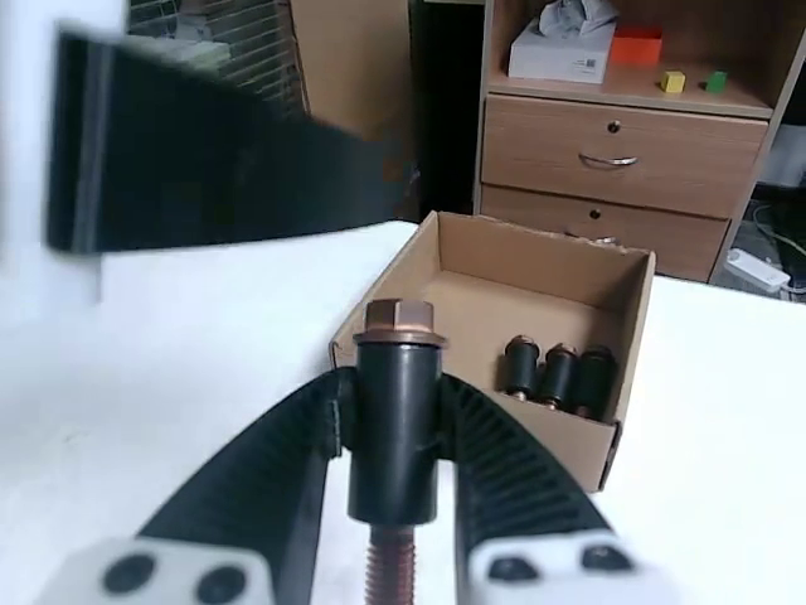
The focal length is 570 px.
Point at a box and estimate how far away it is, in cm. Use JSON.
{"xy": [572, 59], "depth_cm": 109.7}
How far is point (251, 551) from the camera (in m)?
0.08
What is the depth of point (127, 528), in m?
0.28
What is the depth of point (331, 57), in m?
1.13
